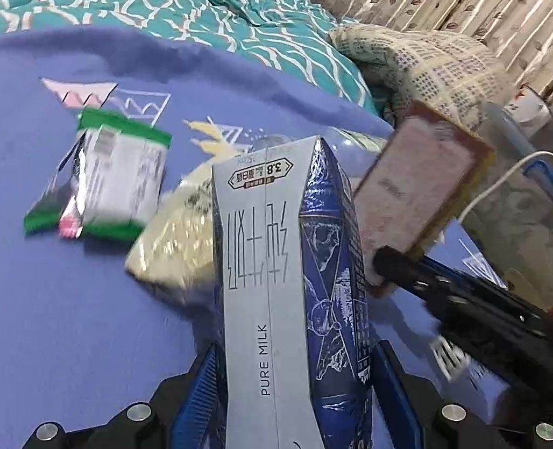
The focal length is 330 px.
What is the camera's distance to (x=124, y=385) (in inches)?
4.92

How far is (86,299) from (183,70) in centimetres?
31.9

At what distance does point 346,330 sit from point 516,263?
664 millimetres

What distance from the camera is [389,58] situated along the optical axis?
2.084 ft

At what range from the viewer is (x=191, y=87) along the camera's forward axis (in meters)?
0.36

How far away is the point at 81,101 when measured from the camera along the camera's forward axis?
0.26 meters

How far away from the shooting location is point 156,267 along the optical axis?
15.5 cm

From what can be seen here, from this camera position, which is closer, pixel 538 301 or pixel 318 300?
pixel 318 300

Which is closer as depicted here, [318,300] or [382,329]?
[318,300]

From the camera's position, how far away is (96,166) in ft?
0.56

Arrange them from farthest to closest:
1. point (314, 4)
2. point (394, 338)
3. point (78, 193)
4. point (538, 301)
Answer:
1. point (314, 4)
2. point (538, 301)
3. point (394, 338)
4. point (78, 193)

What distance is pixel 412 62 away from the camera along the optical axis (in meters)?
0.61

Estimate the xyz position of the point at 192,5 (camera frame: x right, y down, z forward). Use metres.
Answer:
(-0.229, -0.593, 0.723)

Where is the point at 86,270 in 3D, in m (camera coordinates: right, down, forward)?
(-0.102, 0.021, 0.155)

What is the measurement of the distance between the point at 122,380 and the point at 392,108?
793 millimetres

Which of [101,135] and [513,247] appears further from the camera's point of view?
[513,247]

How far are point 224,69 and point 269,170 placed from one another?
348 mm

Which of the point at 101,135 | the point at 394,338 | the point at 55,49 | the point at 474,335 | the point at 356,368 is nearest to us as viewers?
the point at 356,368

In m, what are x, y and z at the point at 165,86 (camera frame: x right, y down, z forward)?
(-0.128, -0.162, 0.344)

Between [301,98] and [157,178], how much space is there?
1.029ft

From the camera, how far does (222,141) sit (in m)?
0.30

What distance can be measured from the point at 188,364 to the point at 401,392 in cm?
10.6

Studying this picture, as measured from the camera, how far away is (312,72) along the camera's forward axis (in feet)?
1.93
